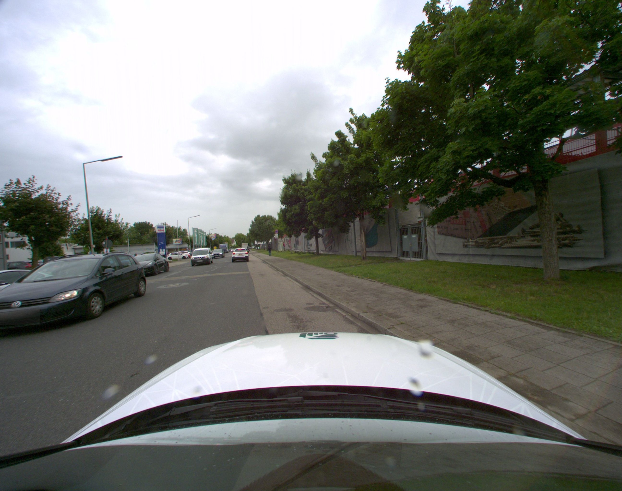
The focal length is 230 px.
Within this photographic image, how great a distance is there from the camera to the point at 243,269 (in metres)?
17.0

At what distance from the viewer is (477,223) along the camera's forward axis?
395 inches

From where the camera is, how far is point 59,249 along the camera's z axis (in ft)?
122

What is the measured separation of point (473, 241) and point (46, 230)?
24.5 metres

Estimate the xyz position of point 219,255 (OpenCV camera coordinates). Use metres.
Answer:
(-16.43, 2.01, 39.92)

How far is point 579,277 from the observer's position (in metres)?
5.97

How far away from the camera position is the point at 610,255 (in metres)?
6.46

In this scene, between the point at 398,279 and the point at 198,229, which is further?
the point at 198,229

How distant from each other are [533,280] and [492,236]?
151 inches

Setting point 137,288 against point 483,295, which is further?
point 137,288

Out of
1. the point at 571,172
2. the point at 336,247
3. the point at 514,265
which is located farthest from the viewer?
the point at 336,247

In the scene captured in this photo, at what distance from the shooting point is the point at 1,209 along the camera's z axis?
524 inches

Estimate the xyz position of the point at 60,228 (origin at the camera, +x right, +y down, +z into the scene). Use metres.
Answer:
(-16.50, -1.00, 15.05)

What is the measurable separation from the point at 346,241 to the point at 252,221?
161 feet

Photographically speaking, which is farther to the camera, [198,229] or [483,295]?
[198,229]

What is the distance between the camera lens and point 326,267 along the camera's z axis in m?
13.3

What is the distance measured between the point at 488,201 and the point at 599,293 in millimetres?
4486

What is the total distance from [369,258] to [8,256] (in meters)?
25.5

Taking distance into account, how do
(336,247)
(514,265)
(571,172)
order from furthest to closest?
1. (336,247)
2. (514,265)
3. (571,172)

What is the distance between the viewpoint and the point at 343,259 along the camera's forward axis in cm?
1702

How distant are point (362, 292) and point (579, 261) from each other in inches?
264

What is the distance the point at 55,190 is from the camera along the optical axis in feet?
51.0

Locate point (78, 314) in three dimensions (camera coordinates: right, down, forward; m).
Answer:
(-5.50, 1.62, 5.41)
